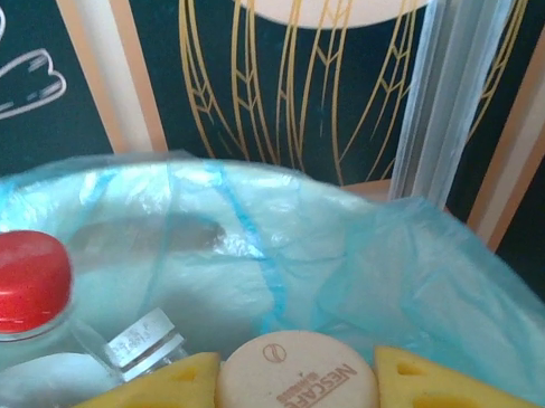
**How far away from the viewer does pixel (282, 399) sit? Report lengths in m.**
0.076 meters, roughly.

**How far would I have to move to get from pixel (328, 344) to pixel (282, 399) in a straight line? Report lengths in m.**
Roughly 0.015 meters.

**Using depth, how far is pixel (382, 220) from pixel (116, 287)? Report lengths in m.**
Just about 0.125 meters.

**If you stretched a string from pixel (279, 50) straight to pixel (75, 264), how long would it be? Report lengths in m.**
Estimated: 0.216 meters.

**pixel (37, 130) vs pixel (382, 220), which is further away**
I think pixel (37, 130).

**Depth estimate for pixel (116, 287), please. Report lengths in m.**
Maybe 0.205 meters.

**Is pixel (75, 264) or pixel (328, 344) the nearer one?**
Pixel (328, 344) is the nearer one.

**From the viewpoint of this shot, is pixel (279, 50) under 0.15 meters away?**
nope

